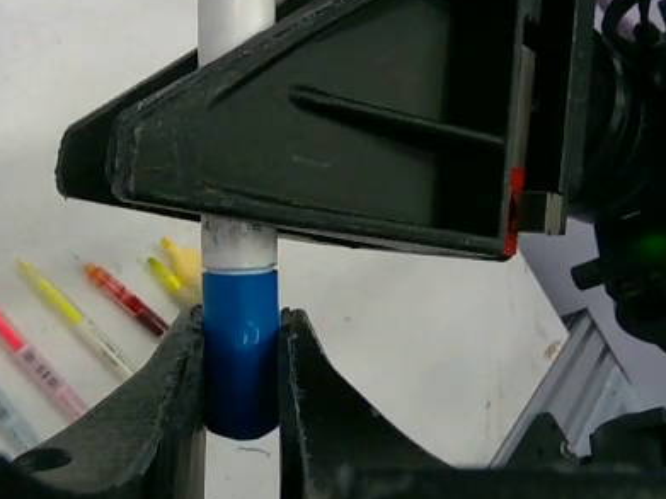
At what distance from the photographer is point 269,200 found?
0.376 ft

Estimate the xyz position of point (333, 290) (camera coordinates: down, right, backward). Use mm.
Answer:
(30, -1, -500)

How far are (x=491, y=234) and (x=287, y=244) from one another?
352 millimetres

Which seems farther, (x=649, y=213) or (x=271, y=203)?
(x=649, y=213)

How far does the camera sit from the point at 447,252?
0.465 feet

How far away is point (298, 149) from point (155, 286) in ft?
0.960

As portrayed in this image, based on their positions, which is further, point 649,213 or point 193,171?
point 649,213

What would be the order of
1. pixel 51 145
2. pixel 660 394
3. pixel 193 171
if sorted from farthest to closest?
pixel 660 394, pixel 51 145, pixel 193 171

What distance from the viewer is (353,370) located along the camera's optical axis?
48.4 centimetres

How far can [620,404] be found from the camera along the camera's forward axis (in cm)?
74.6

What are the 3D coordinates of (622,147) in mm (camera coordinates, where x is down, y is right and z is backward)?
(-30, 85, -199)

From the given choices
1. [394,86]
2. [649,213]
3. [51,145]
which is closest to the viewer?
[394,86]

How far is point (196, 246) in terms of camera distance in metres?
0.424

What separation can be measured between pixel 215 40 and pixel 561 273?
2.317 ft

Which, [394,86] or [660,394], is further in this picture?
[660,394]

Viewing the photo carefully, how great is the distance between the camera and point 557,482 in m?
0.035

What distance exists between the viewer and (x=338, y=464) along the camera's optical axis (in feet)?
0.240

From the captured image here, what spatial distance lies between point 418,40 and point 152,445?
0.097m

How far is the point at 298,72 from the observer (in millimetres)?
118

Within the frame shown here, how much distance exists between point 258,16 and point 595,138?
109 mm

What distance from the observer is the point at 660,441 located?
0.454 meters

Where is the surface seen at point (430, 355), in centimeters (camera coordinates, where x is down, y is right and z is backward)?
(8.6, 7.9, -55.4)

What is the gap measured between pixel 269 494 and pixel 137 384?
0.317m
